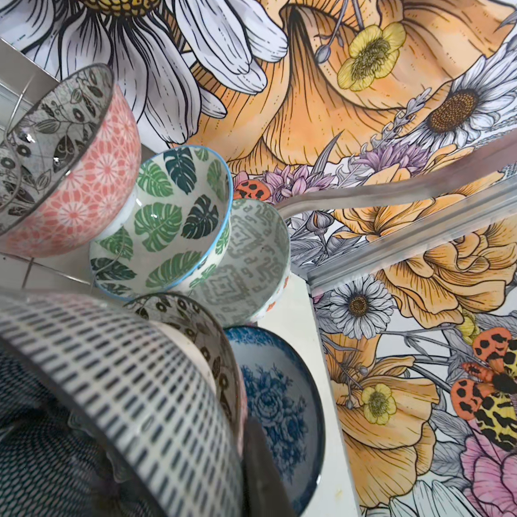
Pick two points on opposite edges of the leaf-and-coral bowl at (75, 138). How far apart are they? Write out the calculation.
Physical span ≈ 9.3 cm
Opposite edges: (3, 251), (123, 96)
Span in the image = √((123 - 3)² + (251 - 96)²) = 196 px
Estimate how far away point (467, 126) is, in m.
0.39
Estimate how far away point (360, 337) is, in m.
0.58
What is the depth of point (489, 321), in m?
0.46
